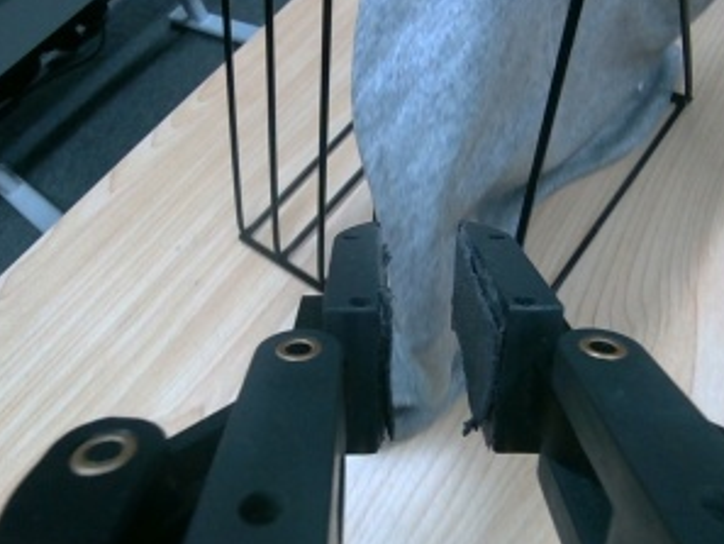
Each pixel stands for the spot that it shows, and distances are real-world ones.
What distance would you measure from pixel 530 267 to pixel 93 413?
24.6cm

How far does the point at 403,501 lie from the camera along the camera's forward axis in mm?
205

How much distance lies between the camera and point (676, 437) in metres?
0.058

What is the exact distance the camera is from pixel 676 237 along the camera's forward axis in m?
0.233

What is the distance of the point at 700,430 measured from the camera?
5.8cm

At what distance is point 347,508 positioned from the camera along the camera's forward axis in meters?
0.209

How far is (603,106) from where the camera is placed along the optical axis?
25.3 cm

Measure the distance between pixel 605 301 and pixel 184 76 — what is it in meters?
1.615

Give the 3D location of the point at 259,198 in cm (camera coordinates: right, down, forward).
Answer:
(-6.0, -4.3, 31.5)

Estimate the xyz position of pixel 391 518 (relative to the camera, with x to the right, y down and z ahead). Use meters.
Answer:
(0.011, 0.095, 0.203)

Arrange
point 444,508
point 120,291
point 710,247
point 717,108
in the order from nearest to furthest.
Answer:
point 444,508 → point 710,247 → point 717,108 → point 120,291

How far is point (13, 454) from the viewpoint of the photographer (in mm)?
263

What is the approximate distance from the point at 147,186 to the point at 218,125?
62 mm

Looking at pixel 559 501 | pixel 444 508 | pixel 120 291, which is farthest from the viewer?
pixel 120 291

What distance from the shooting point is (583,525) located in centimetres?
7.0

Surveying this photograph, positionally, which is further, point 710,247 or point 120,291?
point 120,291

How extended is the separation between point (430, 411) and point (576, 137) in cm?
14.8

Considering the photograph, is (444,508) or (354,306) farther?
(444,508)

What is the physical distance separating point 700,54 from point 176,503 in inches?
13.31

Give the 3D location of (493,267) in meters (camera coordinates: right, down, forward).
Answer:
(0.023, -0.001, 0.092)

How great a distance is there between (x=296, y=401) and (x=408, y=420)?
163 millimetres

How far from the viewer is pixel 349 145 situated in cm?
31.9

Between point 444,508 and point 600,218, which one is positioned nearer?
point 444,508
